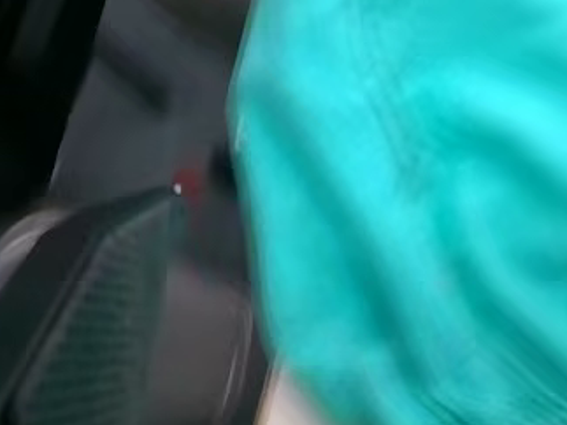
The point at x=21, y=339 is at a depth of 6.7 cm.
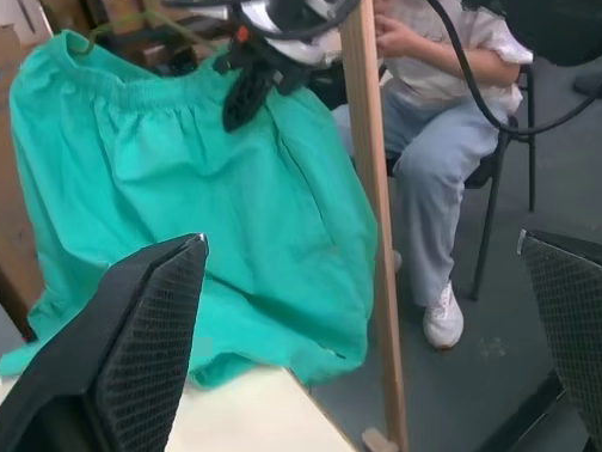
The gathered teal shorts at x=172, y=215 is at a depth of 42.5 cm.
